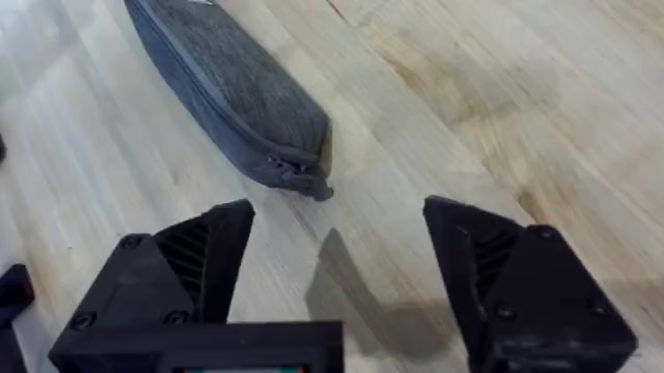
Give me the depth of the spot at pixel (x=26, y=16). Answer in a sentence.
Answer:
From the lens, the spot at pixel (x=26, y=16) is about 18.4 inches away.
Depth of the bag @ (x=223, y=77) from the viewer? Answer in a sentence.
Answer:
In this image, the depth of the bag @ (x=223, y=77) is roughly 9.8 inches.
For my depth test, please say which of the spot at pixel (x=614, y=282) and the spot at pixel (x=109, y=167) is the farther object. Answer in a sentence.
Answer:
Checking the spot at pixel (x=614, y=282) against the spot at pixel (x=109, y=167), the farther from the camera turns out to be the spot at pixel (x=109, y=167).
Does the spot at pixel (x=332, y=145) appear closer to the camera than the spot at pixel (x=427, y=296) in this picture?
Answer:
no
Need depth of the spot at pixel (x=392, y=258) from the camera. Answer in a sentence.
Answer:
The spot at pixel (x=392, y=258) appears at a camera distance of 10.9 inches.
